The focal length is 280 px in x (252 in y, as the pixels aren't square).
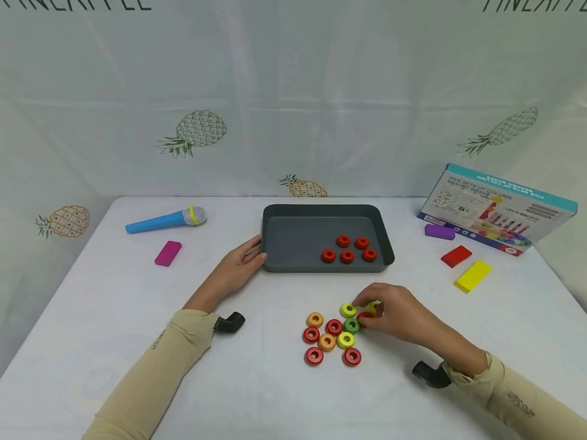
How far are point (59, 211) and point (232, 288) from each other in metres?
0.464

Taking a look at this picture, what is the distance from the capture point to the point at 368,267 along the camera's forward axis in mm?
580

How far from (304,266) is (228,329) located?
7.84 inches

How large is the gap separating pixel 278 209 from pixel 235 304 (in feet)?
0.826

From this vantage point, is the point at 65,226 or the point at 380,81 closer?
the point at 380,81

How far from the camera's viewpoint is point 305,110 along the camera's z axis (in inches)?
19.80

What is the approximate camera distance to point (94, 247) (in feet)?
1.976

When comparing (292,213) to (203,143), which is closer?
(203,143)

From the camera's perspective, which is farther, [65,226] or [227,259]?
[65,226]

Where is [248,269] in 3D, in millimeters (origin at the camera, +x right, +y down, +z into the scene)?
(-84, 101, 512)

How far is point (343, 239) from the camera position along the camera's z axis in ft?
1.976

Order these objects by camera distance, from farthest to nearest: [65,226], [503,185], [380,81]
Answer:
[65,226]
[503,185]
[380,81]

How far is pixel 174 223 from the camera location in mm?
624

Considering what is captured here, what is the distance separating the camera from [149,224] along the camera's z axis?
2.045 ft

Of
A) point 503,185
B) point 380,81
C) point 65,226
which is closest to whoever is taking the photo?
point 380,81

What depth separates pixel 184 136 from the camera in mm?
543

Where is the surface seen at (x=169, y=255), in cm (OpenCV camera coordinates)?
(-26.0, 8.3, 58.1)

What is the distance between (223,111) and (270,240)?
0.304 meters

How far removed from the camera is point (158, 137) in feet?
1.772

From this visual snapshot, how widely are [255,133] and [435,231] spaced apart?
0.465 m

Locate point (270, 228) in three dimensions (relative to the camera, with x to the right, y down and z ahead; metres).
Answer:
(-0.052, 0.021, 0.641)

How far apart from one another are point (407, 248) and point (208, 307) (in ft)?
1.399

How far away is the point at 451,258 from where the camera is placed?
596mm
